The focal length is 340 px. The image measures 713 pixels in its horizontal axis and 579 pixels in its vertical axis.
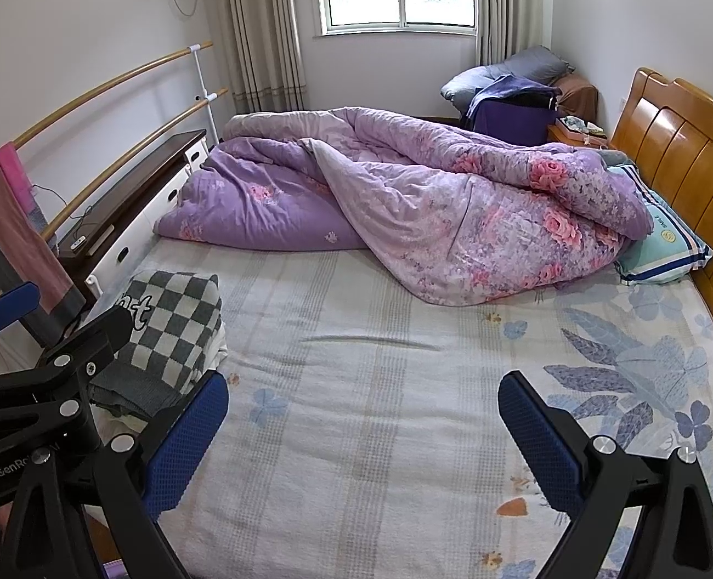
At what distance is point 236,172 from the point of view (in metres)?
1.173

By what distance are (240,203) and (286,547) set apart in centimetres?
97.8

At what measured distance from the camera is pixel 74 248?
4.246 ft

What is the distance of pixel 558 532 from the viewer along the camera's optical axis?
0.405 metres

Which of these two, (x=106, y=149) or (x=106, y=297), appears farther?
(x=106, y=149)

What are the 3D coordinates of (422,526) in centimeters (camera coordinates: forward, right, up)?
(47.0, 11.1, -40.8)

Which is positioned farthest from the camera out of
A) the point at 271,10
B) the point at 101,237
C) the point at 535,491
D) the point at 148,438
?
the point at 271,10

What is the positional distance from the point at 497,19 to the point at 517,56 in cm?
42.2

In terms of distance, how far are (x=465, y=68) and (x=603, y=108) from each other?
4.695 feet

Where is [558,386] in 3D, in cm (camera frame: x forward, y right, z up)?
(62.4, 44.0, -21.5)

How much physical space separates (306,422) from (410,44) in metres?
3.123

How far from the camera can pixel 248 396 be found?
26.59 inches

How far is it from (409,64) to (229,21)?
1.810m

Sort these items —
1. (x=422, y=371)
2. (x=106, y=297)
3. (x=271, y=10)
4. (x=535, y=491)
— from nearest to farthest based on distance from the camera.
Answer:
(x=535, y=491), (x=422, y=371), (x=106, y=297), (x=271, y=10)

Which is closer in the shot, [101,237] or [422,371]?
[422,371]

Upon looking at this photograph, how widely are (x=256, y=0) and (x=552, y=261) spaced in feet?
10.703

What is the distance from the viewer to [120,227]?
1.590 metres

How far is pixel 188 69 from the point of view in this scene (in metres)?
2.264

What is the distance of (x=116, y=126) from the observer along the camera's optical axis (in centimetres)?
169.8

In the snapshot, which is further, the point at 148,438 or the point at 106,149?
the point at 106,149

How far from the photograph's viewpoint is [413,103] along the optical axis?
283.3 centimetres

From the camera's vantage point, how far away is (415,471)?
544 mm

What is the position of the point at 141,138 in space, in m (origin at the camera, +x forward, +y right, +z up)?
(1.973, -1.622, 1.117)
